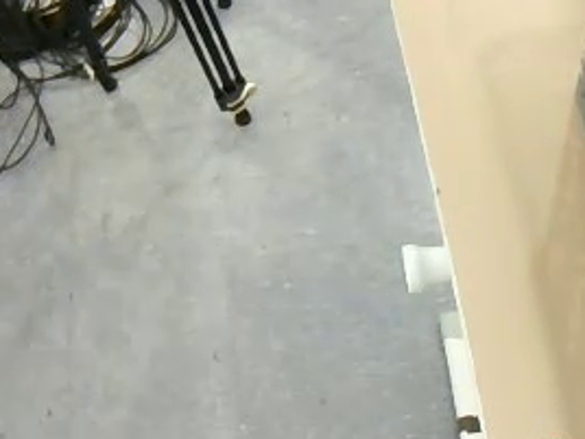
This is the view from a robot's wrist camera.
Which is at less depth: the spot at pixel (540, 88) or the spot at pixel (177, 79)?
spot at pixel (540, 88)
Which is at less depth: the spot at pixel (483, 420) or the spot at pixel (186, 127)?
spot at pixel (483, 420)
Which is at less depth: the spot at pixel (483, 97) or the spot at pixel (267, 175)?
spot at pixel (483, 97)
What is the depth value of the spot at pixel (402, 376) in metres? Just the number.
1.24
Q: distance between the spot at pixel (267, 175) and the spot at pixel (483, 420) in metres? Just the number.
1.11
